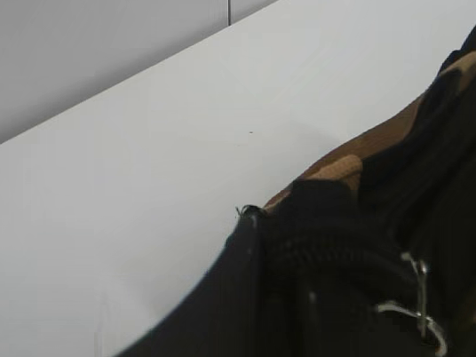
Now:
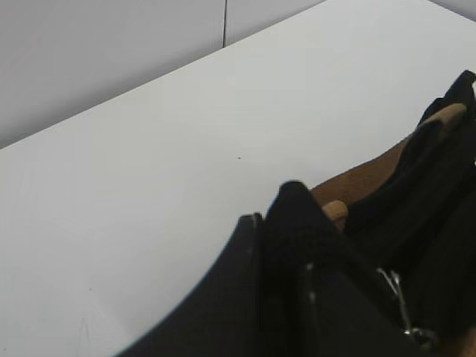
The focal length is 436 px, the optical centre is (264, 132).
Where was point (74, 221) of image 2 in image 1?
[87, 203]
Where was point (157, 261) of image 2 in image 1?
[172, 237]
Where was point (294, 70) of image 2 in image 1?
[301, 43]
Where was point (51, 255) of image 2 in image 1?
[67, 236]
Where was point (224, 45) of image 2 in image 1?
[229, 23]
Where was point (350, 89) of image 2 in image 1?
[359, 58]
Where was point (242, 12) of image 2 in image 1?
out of view
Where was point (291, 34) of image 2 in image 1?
[297, 7]
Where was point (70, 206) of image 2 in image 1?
[83, 189]
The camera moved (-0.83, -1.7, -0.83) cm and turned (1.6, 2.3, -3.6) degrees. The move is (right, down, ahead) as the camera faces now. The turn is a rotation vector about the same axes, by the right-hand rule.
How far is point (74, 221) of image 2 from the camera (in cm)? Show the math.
In image 1: (87, 203)
Lens distortion: small
Corrected for the turn = (87, 203) rotated by (-1.6, -2.3, 3.6) degrees = (61, 205)
Parallax in y = 205 - 221 = -16 px
Pixels from centre = 205 - 132 = 73 px
Depth = (focal length * move down - pixels from centre * move ahead) / parallax = (436 * (-1.7) - 73 * (-0.83)) / (-16) = (-741.2 - (-60.59)) / (-16) = -680.61 / (-16) = 42.5 cm
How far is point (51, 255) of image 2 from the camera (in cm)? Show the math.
In image 1: (67, 236)
Lens distortion: small
Corrected for the turn = (67, 236) rotated by (-1.6, -2.3, 3.6) degrees = (37, 238)
Parallax in y = 238 - 255 = -17 px
Pixels from centre = 238 - 132 = 106 px
Depth = (focal length * move down - pixels from centre * move ahead) / parallax = (436 * (-1.7) - 106 * (-0.83)) / (-17) = (-741.2 - (-87.98)) / (-17) = -653.22 / (-17) = 38.4 cm
